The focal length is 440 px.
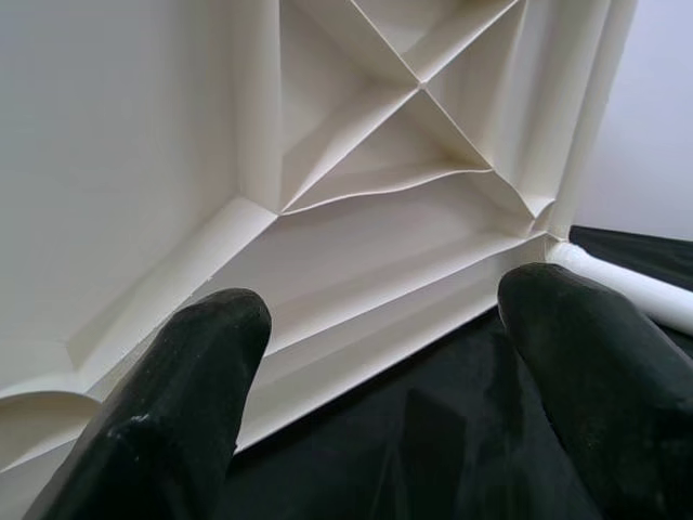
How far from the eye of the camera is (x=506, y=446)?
272 millimetres

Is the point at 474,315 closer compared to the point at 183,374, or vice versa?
the point at 183,374

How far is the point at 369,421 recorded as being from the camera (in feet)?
0.919

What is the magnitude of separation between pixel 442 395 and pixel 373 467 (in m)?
0.084

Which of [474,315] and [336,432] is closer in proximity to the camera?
[336,432]

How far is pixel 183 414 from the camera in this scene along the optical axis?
62mm

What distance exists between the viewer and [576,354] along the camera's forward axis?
0.234 ft

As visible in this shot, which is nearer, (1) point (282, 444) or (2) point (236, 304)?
(2) point (236, 304)

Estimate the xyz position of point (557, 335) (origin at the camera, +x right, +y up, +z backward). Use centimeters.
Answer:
(3.7, -1.4, -7.7)

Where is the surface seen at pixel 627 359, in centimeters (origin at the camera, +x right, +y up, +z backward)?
(4.0, -1.5, -6.2)

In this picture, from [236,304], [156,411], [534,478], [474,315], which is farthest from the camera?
[474,315]

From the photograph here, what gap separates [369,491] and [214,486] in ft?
0.624

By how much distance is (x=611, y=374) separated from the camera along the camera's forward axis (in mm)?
63

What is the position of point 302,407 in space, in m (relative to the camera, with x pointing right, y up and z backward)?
(-0.028, -0.097, -0.276)

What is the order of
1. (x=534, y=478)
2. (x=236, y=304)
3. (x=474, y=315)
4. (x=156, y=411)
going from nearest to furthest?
(x=156, y=411) → (x=236, y=304) → (x=534, y=478) → (x=474, y=315)

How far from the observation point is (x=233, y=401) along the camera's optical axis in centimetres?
7.7

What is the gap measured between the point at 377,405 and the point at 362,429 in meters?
0.024

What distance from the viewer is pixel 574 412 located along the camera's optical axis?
0.070m

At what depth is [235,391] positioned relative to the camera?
78mm

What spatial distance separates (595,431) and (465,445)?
226 millimetres

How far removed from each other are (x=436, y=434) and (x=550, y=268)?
215 millimetres

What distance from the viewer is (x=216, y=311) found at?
0.081 m

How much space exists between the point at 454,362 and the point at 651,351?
297mm
